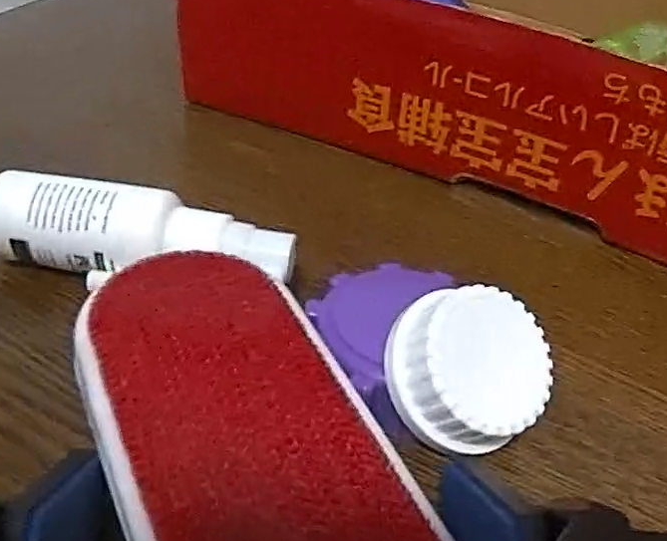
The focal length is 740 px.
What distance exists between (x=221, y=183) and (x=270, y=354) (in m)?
0.141

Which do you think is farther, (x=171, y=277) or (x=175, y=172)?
(x=175, y=172)

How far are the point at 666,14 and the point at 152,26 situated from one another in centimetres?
30.7

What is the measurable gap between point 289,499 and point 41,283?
0.135 m

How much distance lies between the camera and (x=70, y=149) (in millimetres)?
288

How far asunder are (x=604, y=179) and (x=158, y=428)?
18.0 centimetres

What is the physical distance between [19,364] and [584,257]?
18.5 cm

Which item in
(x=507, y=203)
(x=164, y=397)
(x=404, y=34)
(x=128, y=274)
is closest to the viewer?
(x=164, y=397)

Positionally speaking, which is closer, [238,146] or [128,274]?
[128,274]

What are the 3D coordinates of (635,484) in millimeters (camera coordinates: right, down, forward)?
(77, 53, 171)

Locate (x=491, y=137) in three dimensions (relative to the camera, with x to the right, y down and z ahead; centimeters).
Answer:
(5.6, -4.7, 25.7)

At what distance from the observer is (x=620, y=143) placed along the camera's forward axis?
0.232 meters

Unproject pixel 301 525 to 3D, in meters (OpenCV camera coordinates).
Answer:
(-0.005, 0.041, 0.114)

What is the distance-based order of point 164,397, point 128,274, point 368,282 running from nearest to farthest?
point 164,397 → point 128,274 → point 368,282

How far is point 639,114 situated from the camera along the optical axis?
222 mm

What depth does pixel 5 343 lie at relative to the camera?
0.644ft

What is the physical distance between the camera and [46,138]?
296mm

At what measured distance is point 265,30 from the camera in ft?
0.922

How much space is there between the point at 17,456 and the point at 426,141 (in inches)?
7.12

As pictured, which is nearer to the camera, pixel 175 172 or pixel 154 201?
pixel 154 201

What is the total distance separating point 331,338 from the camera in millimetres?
181

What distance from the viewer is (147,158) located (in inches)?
11.18

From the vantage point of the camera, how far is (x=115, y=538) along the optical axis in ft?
0.447
